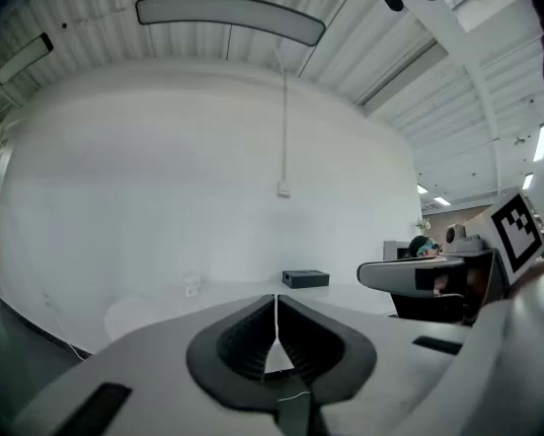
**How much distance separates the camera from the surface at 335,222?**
Approx. 109.7 centimetres

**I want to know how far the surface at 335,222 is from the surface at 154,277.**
Approx. 123.9 centimetres

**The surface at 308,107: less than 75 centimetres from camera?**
No

